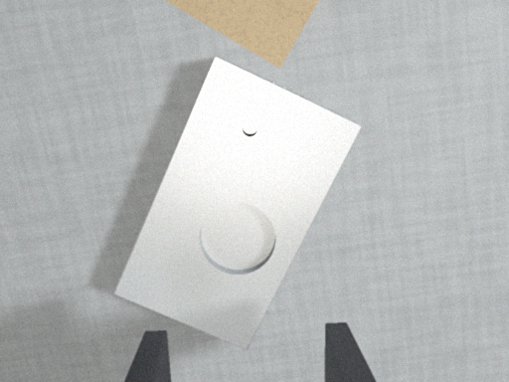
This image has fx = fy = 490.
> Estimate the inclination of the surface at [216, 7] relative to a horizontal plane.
11 degrees
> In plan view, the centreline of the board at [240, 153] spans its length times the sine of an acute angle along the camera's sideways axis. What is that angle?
22 degrees
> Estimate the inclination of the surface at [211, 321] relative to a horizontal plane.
0 degrees
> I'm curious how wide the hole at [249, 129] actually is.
0.5 centimetres
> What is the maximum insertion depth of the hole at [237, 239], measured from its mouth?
0.4 centimetres
